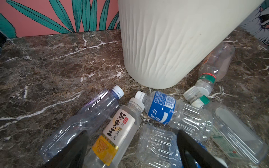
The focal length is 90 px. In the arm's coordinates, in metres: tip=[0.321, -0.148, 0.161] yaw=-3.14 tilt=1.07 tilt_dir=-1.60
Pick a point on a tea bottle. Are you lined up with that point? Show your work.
Tea bottle: pixel (117, 131)
Spot straight below the gripper: (127, 142)
Error right in the picture: about -0.018 m
Error up in the picture: about 0.017 m
Picture right, in the arm's axes = (cos(yaw), sin(yaw)) = (cos(-3.14), sin(-3.14)) = (-1.000, -0.002)
Picture up, in the arm's axes = (-sin(yaw), cos(yaw)) = (0.002, -1.000)
Move = error right * picture right + error up * picture up = -0.018 * (-1.000, -0.002) + 0.017 * (0.002, -1.000) = (0.018, -0.017) m
New position = tip + move = (0.321, -0.148) + (0.018, -0.017) = (0.339, -0.165) m
Distance to move = sqrt(0.018^2 + (-0.017)^2) = 0.025 m
Lined up (within 0.02 m)? 0.025 >= 0.02, so no
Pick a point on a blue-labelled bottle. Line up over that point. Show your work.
Blue-labelled bottle: pixel (175, 112)
Spot straight below the gripper: (127, 142)
Error right in the picture: about 0.095 m
Error up in the picture: about 0.048 m
Picture right, in the arm's axes = (cos(yaw), sin(yaw)) = (cos(-3.14), sin(-3.14)) = (-1.000, -0.002)
Picture up, in the arm's axes = (-sin(yaw), cos(yaw)) = (0.002, -1.000)
Move = error right * picture right + error up * picture up = 0.095 * (-1.000, -0.002) + 0.048 * (0.002, -1.000) = (-0.095, -0.048) m
New position = tip + move = (0.321, -0.148) + (-0.095, -0.048) = (0.226, -0.196) m
Distance to move = sqrt((-0.095)^2 + (-0.048)^2) = 0.106 m
Lined up before moving (within 0.02 m)? 0.106 >= 0.02, so no
